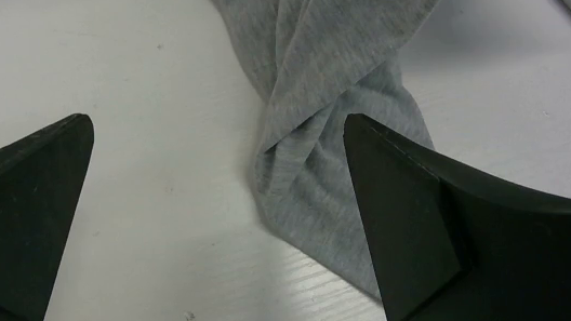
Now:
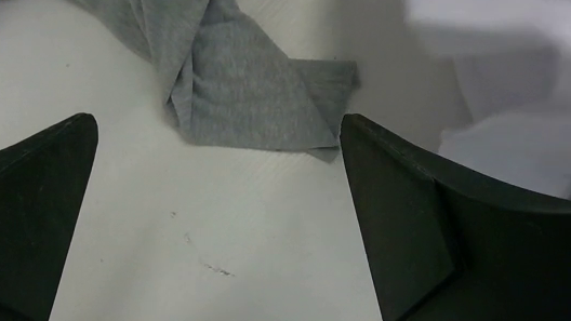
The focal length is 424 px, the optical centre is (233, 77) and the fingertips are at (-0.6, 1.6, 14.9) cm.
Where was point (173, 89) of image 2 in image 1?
[286, 137]
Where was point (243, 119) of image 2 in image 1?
[358, 232]
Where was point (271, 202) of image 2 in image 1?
out of view
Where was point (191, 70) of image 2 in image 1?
[323, 126]
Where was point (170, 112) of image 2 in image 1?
[262, 168]
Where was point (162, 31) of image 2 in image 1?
[312, 57]
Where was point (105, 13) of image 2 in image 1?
[237, 13]
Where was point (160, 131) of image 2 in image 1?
[232, 186]
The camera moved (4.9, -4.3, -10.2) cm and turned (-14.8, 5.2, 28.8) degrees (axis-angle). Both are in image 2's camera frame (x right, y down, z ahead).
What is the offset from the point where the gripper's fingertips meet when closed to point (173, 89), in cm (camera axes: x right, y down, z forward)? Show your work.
Match in image 1: (286, 137)
Lens distortion: small
Without the rotation = (286, 137) rotated by (14.8, -5.2, -28.8) degrees = (244, 8)
Parallax in y = 8 - 89 = -81 px
Pixels from centre = 8 - 77 = -69 px
Depth = (focal length * move down - pixels from centre * move ahead) / parallax = (424 * (-4.3) - (-69) * (-10.2)) / (-81) = (-1823.2 - 703.8) / (-81) = -2527 / (-81) = 31.2 cm
Right of the camera = (x - centre x) * depth / focal length = (173 - 233) * 31.2 / 424 = -4.4 cm
Down from the camera = (y - centre y) * depth / focal length = (89 - 77) * 31.2 / 424 = 0.9 cm
From the fingertips = (right, down, depth) - fingertips = (-4.4, 0.9, 31.2) - (-0.6, 1.6, 14.9) = (-3.8, -0.7, 16.3) cm
Between the fingers? no
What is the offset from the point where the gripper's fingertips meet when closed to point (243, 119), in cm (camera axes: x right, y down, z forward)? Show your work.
Match in image 1: (358, 232)
Lens distortion: small
Without the rotation = (358, 232) rotated by (14.8, -5.2, -28.8) degrees = (343, 54)
Parallax in x = 343 - 243 = 100 px
Pixels from centre = 343 - 233 = 110 px
Depth = (focal length * move right - pixels from centre * move ahead) / parallax = (424 * 4.9 - 110 * (-10.2)) / 100 = (2077.6 - (-1122)) / 100 = 3199.6 / 100 = 32.0 cm
Right of the camera = (x - centre x) * depth / focal length = (243 - 233) * 32.0 / 424 = 0.8 cm
Down from the camera = (y - centre y) * depth / focal length = (119 - 77) * 32.0 / 424 = 3.2 cm
From the fingertips = (right, down, depth) - fingertips = (0.8, 3.2, 32.0) - (-0.6, 1.6, 14.9) = (1.4, 1.6, 17.1) cm
Between the fingers? no
